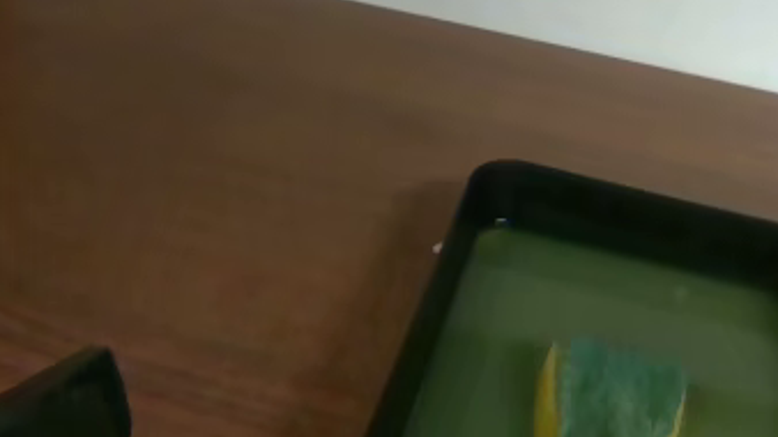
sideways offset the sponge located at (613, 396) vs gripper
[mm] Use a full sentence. The side-to-side move that centers the gripper on the sponge located at (613, 396) is 43 millimeters to the right.
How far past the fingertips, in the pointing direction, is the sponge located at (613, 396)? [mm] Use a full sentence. Ignoring sideways offset, the sponge located at (613, 396) is ahead of the fingertips along the gripper's axis by 132 millimeters.
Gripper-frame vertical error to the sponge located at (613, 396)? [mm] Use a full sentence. The gripper's vertical error to the sponge located at (613, 396), expressed in its own frame, is 142 millimeters down.
